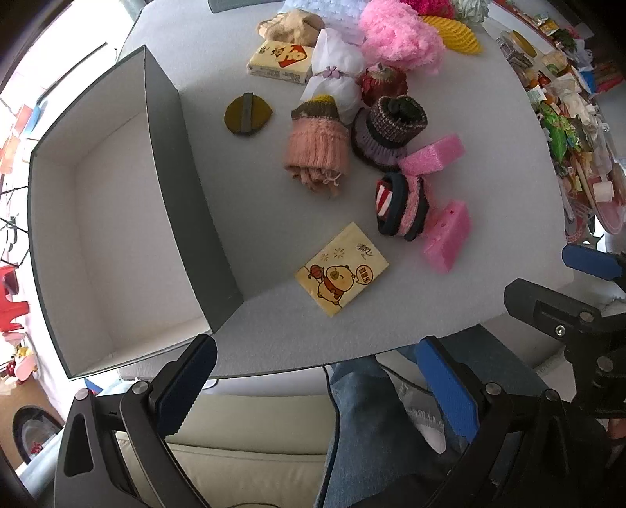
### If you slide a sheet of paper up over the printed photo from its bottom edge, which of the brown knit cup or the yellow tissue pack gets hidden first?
the yellow tissue pack

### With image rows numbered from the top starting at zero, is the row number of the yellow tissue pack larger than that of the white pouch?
yes

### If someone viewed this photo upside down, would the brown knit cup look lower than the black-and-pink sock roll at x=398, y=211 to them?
yes

